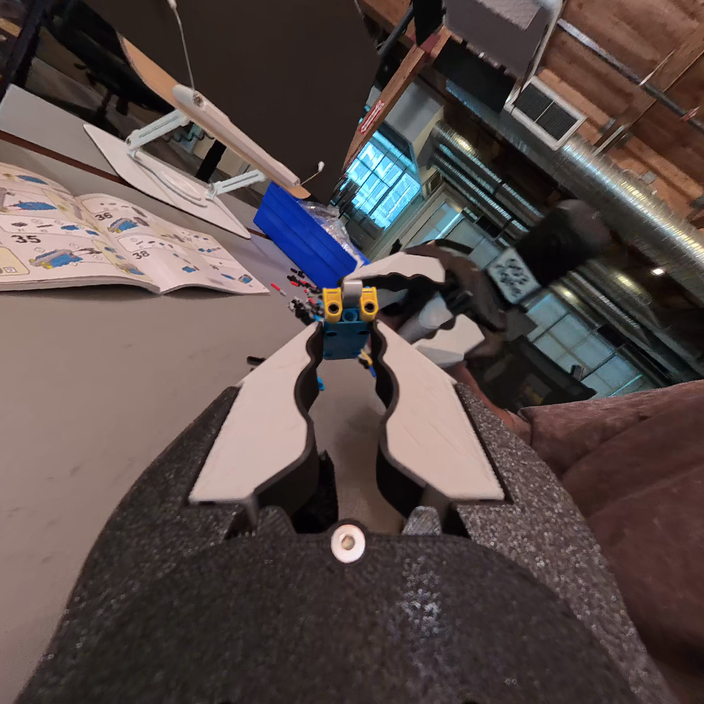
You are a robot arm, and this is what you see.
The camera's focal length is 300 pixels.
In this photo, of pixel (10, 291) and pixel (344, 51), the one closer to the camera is pixel (10, 291).
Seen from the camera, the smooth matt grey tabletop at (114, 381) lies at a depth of 0.18 metres.
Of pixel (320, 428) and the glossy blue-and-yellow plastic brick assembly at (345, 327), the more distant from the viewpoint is pixel (320, 428).
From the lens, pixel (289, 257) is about 0.67 metres away.
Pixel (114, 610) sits 0.05 metres from the camera.
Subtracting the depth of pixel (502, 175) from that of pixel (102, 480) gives -4.74 metres.
